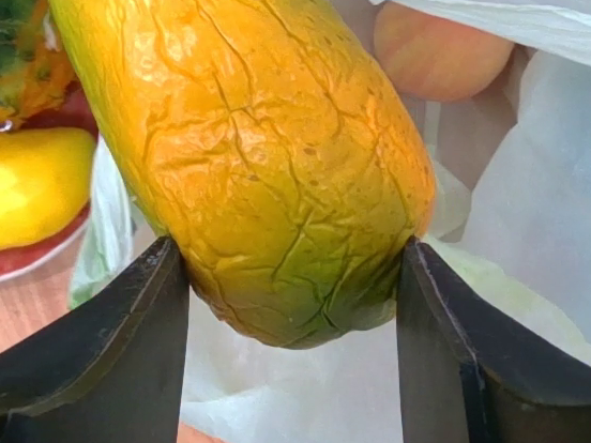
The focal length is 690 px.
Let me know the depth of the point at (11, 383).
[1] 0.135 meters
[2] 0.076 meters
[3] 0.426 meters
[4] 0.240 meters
2

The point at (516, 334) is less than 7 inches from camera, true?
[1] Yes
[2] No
1

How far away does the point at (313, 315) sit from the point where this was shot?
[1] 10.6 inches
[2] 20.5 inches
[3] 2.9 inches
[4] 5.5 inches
4

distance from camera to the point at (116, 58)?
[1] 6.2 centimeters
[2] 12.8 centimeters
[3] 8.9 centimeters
2

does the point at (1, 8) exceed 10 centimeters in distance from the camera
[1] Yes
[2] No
1

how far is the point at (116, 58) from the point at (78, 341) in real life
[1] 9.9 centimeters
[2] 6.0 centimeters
2

